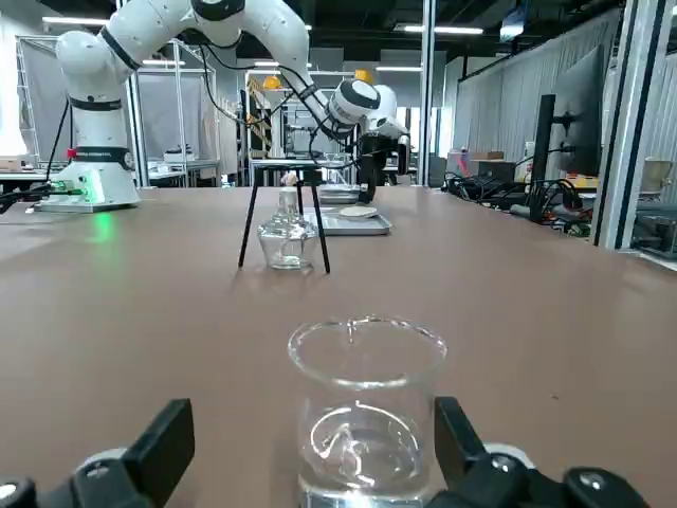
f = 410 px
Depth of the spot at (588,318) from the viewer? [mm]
about 363 mm
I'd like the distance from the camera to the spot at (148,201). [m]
about 1.198 m
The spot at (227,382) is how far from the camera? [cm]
about 25.7 cm
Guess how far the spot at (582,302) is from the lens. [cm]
about 40.2 cm
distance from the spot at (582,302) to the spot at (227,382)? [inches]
about 13.5 in
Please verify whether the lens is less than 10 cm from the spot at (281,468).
no
